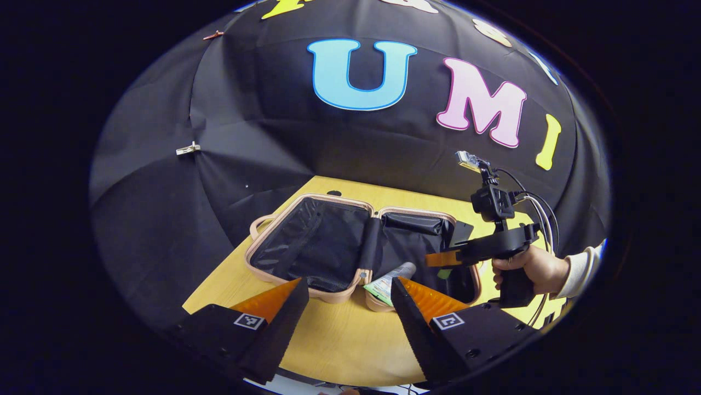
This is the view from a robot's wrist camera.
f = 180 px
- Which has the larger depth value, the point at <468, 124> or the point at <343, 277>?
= point at <468, 124>
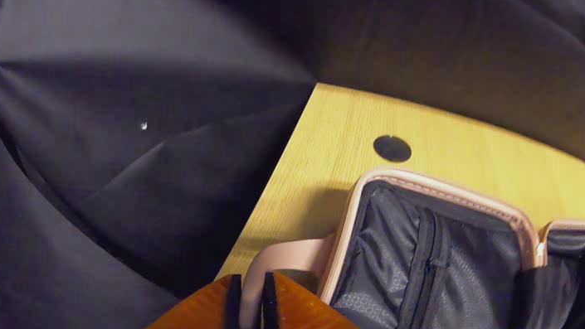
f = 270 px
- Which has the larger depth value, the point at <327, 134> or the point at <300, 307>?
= point at <327, 134>
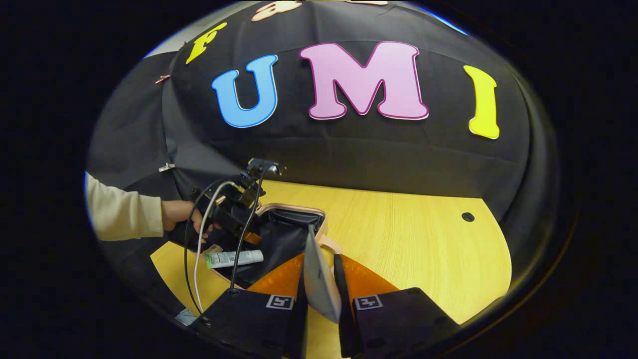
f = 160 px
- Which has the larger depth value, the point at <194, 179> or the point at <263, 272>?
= point at <194, 179>
